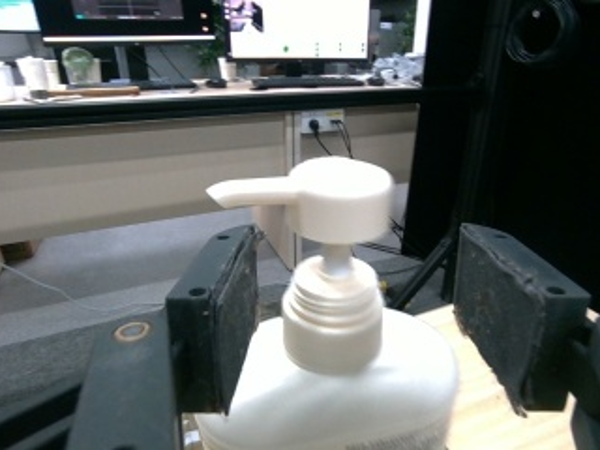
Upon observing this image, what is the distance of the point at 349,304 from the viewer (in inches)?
4.90

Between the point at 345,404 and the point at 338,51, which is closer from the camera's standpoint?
the point at 345,404

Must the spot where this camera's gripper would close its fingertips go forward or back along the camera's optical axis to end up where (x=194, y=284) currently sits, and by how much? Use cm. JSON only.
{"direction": "back", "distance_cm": 3.6}

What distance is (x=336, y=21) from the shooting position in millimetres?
1627

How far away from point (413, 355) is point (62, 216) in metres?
1.45

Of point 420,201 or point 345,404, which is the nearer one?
point 345,404

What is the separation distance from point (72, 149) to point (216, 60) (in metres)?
0.81

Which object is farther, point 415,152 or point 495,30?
point 415,152

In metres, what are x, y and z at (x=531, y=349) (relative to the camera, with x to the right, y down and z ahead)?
(0.042, 0.023, 0.071)

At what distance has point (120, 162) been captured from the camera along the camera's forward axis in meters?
1.35

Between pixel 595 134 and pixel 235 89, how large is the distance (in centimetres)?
114.2

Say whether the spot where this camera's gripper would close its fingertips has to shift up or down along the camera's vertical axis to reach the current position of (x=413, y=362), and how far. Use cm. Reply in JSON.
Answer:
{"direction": "down", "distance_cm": 4.0}

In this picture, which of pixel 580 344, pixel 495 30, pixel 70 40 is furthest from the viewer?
pixel 70 40

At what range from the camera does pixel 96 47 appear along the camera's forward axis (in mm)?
1589

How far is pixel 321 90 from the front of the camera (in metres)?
1.03

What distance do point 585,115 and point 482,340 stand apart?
1.18 metres

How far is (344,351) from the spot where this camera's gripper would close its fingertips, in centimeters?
3.5

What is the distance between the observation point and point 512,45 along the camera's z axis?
1.03m

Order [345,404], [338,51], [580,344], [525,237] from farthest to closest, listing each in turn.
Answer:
1. [338,51]
2. [525,237]
3. [345,404]
4. [580,344]

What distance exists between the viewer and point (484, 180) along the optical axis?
1250 mm

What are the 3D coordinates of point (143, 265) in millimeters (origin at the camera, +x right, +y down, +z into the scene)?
(-698, 182, 1872)

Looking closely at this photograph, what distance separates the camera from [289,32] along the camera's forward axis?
1599mm

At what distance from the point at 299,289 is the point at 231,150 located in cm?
137.0

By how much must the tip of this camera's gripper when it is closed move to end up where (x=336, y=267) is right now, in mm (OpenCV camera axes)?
(-6, 6, 14)

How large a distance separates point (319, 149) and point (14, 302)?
1.30m

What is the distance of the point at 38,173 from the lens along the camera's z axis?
128.0cm

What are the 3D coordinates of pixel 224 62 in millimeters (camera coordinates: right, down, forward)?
(-302, -651, 1655)
